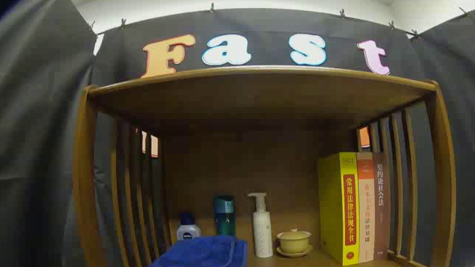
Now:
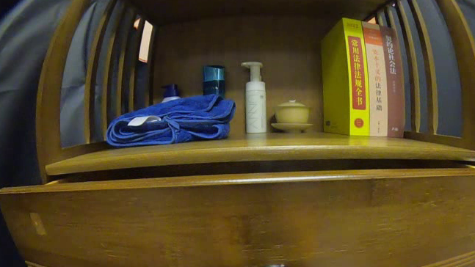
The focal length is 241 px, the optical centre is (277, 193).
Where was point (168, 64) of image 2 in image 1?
[178, 184]
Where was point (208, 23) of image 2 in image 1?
[212, 142]
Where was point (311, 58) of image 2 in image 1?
[309, 179]
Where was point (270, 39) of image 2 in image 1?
[271, 161]
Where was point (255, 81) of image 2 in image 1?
[261, 211]
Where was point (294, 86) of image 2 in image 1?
[294, 209]
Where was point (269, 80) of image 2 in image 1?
[272, 206]
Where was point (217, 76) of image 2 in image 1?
[227, 209]
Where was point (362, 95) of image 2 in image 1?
[353, 233]
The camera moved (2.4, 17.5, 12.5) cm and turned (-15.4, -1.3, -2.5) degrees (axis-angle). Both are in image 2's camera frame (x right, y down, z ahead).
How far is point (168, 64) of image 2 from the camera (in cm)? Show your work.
In image 1: (178, 184)
Lens distortion: too large to triangulate
Depth: about 48.2 cm
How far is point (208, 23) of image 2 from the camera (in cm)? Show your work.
In image 1: (212, 142)
Lens distortion: too large to triangulate
Depth: about 45.6 cm
